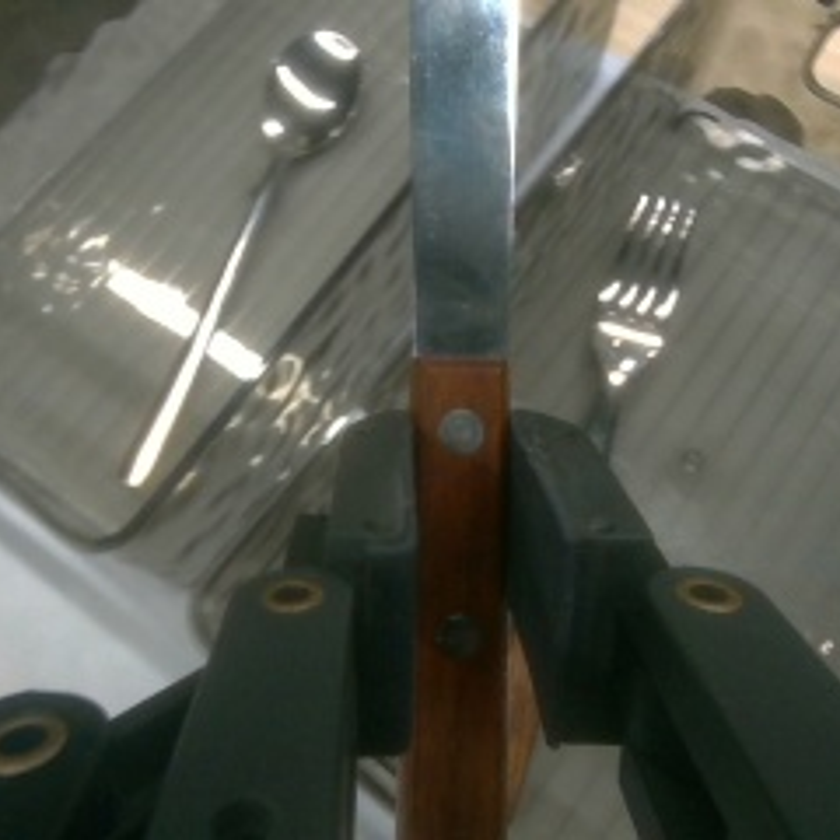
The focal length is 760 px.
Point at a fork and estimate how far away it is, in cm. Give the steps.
Location: (642, 292)
Endpoints: (600, 314), (664, 334)
Size in pixels = √((664 - 600)² + (334 - 314)²) = 67 px
Real size ≈ 2.3 cm
Distance = focal length × real size / size in pixels = 760 × 2.3 / 67 = 26.1 cm
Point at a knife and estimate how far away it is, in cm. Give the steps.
Location: (449, 656)
Endpoints: (415, 419), (506, 420)
Size in pixels = √((506 - 415)² + (420 - 419)²) = 91 px
Real size ≈ 1.1 cm
Distance = focal length × real size / size in pixels = 760 × 1.1 / 91 = 9.2 cm
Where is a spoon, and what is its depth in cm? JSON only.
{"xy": [316, 64], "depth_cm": 27.9}
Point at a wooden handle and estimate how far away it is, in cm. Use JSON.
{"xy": [449, 799], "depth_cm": 9.0}
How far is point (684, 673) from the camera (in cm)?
6.0
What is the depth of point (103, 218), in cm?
28.5
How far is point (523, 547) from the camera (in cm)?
8.5
